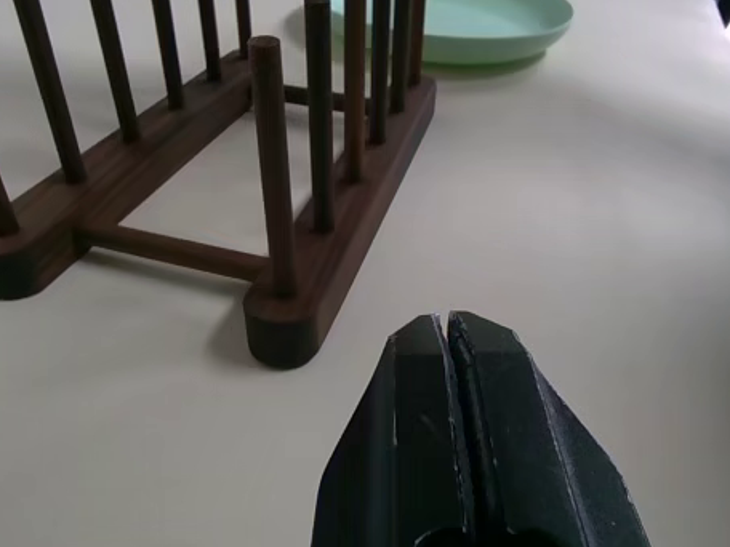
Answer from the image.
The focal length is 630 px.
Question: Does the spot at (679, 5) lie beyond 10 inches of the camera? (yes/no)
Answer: yes

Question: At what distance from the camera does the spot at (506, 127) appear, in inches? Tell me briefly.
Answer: About 14.0 inches from the camera.

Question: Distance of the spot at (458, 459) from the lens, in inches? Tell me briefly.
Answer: Approximately 2.6 inches.

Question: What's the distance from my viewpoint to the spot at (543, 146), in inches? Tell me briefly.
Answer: Looks like 13.4 inches.

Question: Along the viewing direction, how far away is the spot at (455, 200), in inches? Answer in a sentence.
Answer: I'd estimate 11.4 inches.

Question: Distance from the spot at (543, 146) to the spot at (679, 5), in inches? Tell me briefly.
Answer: Best guess: 15.4 inches.

